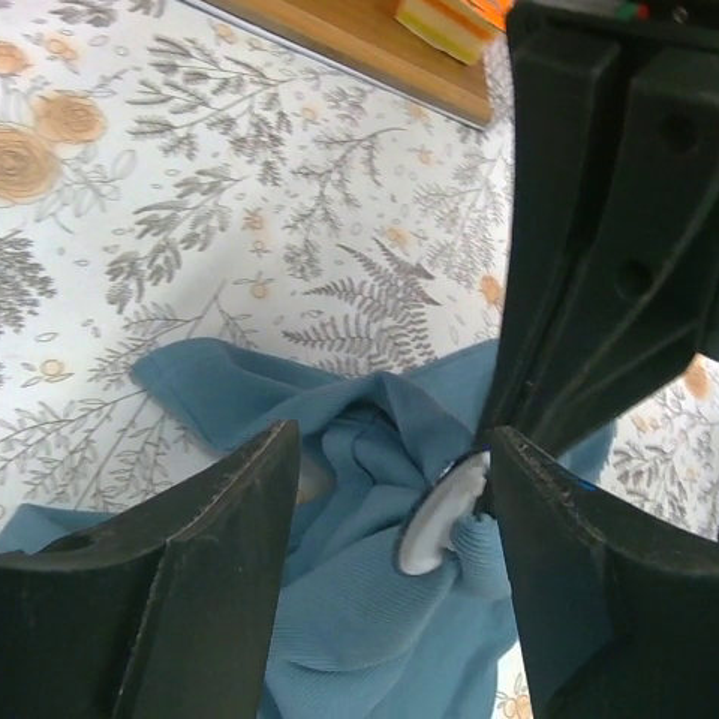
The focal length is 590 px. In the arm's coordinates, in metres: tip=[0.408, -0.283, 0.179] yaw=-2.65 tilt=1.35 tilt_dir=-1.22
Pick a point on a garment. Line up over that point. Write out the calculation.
Garment: pixel (372, 640)
Spot straight below the gripper: (217, 522)
Error right in the image ≈ 0.044 m
Error up in the image ≈ -0.049 m
Image right, in the arm's axes = (cos(yaw), sin(yaw)) = (cos(-2.65), sin(-2.65)) = (-0.882, -0.472)
Image up, in the arm's axes = (-sin(yaw), cos(yaw)) = (0.472, -0.882)
Move = error right · image right + error up · image up = 0.044 · (-0.882, -0.472) + (-0.049) · (0.472, -0.882) = (-0.062, 0.022) m
New position = tip + move = (0.408, -0.283) + (-0.062, 0.022) = (0.346, -0.261) m
Length of the move = √((-0.062)² + 0.022²) = 0.066 m
Lined up before the move (within 0.02 m)? 0.066 ≥ 0.02, so no
